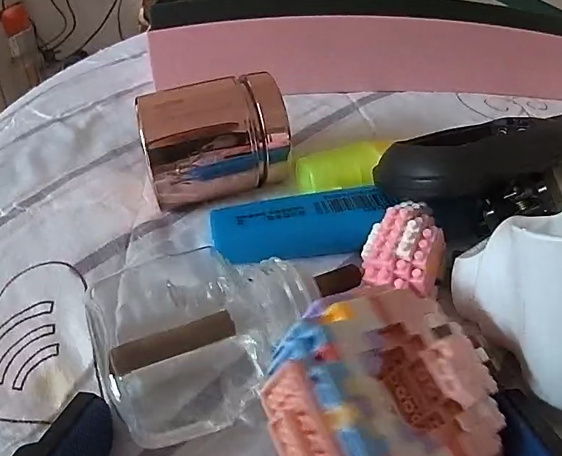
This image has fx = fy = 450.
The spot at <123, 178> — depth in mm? 182
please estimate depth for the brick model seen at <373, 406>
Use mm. 77
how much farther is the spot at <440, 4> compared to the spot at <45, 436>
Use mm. 145
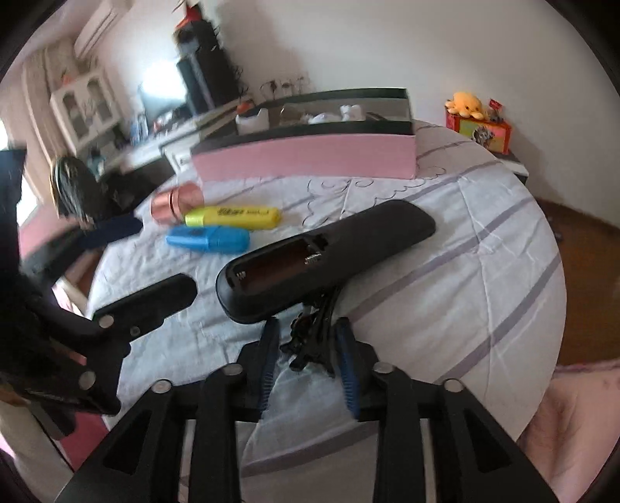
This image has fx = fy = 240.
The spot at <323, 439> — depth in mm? 85
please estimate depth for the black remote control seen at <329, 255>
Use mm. 128
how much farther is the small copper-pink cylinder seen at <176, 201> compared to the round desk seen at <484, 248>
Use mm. 87
